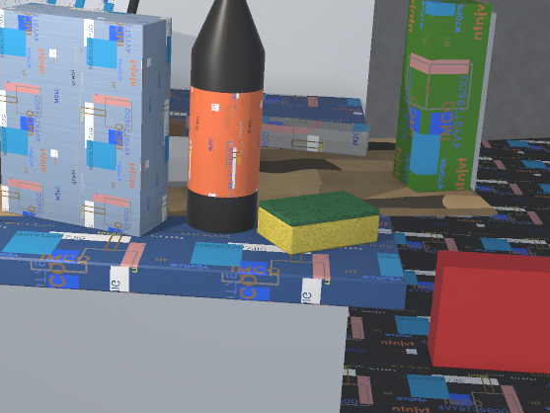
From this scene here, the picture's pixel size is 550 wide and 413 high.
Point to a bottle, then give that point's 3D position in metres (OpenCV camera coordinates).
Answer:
(226, 104), at (-0.049, -0.103, 1.043)

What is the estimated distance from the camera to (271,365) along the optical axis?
6.290 ft

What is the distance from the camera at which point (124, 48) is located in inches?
39.64

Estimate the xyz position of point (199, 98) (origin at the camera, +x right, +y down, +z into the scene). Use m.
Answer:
(-0.076, -0.110, 1.052)

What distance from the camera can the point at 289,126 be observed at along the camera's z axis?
141.0 centimetres

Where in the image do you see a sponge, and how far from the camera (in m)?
[318, 221], 1.042 m

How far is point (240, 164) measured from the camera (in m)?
1.068

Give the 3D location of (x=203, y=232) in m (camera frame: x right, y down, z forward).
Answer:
(-0.075, 0.027, 1.088)

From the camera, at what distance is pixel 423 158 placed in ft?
4.105

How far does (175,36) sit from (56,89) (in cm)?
70.5

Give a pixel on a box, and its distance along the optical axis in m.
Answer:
[440, 92], 1.230 m

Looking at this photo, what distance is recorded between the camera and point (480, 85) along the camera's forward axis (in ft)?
4.081

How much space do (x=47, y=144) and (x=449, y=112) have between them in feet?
1.569

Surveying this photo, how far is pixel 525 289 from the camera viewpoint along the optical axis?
2814mm

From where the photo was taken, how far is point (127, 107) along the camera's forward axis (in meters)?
1.024
